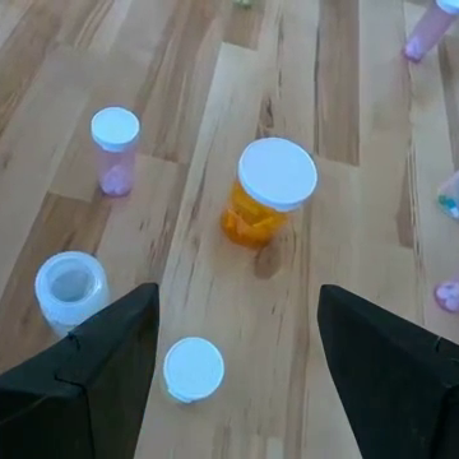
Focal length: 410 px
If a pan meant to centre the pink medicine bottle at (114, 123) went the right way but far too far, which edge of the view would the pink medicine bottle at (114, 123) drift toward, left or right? right
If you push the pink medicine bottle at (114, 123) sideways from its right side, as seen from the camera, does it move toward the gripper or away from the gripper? away from the gripper
